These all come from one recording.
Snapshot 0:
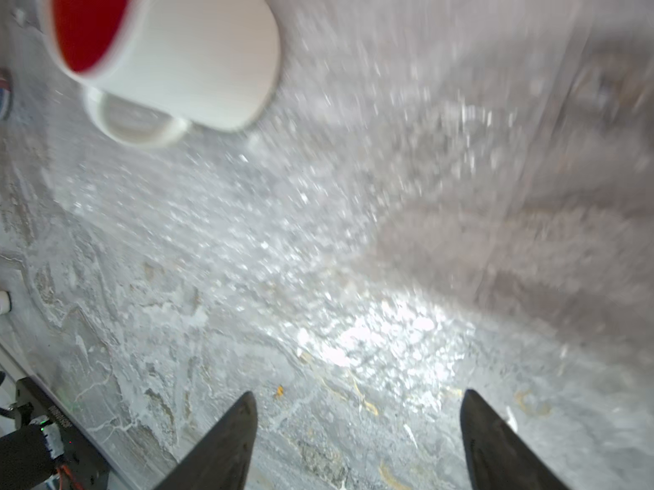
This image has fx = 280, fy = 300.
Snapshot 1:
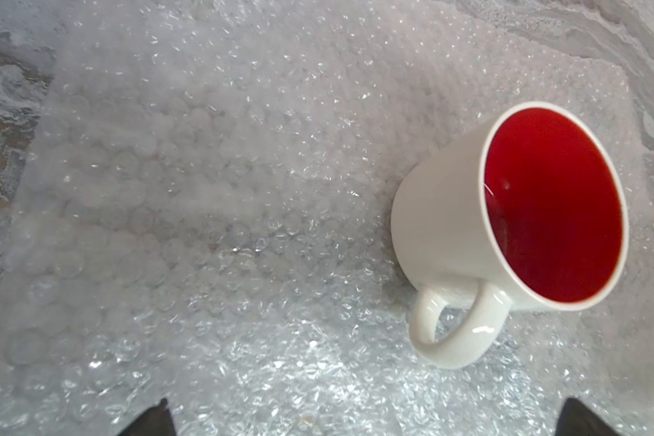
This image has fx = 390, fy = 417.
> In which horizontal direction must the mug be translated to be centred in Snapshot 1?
Left
